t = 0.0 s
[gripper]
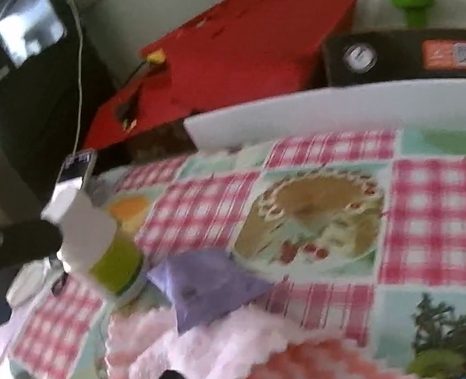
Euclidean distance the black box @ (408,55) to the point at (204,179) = 0.246 meters
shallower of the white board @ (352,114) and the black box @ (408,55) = The black box
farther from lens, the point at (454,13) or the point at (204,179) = The point at (454,13)
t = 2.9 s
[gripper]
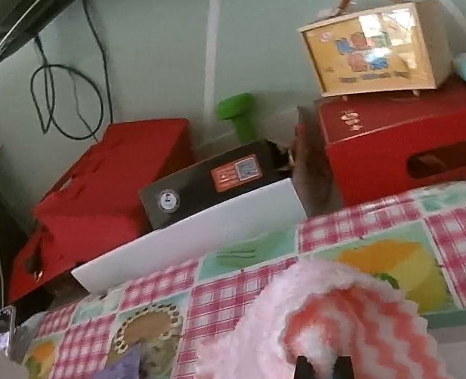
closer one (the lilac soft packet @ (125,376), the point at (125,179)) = The lilac soft packet @ (125,376)
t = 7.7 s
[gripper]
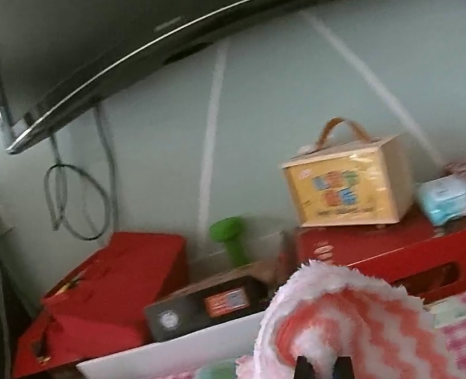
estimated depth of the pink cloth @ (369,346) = 0.111 meters
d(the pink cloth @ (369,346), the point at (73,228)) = 0.867 meters
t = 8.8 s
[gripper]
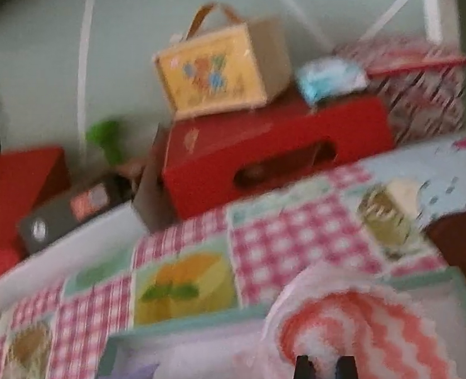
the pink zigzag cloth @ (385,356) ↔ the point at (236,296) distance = 0.195 meters
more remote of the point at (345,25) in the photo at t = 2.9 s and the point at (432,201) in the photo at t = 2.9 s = The point at (345,25) in the photo at t = 2.9 s
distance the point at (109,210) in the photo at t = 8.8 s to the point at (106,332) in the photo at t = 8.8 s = 0.190 meters
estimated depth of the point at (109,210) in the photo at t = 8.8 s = 0.464 meters
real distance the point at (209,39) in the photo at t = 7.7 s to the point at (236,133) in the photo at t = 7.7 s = 0.222 meters
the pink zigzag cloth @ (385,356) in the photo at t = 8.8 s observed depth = 0.108 meters
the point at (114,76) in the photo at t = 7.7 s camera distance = 0.582 meters
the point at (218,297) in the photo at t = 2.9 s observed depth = 0.327 meters
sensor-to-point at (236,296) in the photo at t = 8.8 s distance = 0.292 meters
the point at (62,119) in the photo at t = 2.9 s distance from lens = 0.748 meters
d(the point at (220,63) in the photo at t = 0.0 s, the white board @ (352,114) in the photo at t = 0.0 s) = 0.169 meters
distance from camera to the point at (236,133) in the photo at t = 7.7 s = 0.718 meters
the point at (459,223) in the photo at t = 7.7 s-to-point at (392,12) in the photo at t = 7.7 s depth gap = 0.155 meters
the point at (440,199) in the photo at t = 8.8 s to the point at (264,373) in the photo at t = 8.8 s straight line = 0.270 meters
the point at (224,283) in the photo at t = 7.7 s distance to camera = 0.481 meters
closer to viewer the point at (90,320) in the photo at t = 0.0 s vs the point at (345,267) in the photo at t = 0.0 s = The point at (345,267) in the photo at t = 0.0 s
